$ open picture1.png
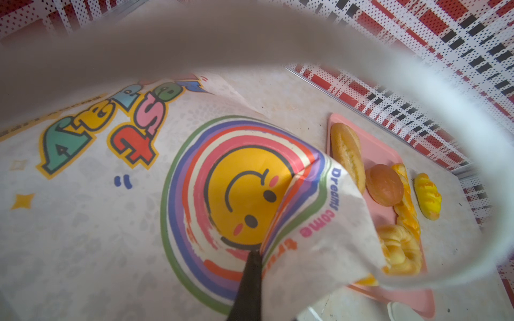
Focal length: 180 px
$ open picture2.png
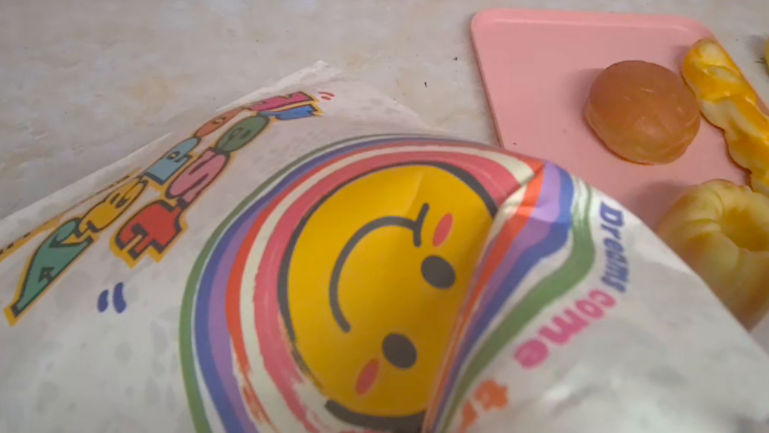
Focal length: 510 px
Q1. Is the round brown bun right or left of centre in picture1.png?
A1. right

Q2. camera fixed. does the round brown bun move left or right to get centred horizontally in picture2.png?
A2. left

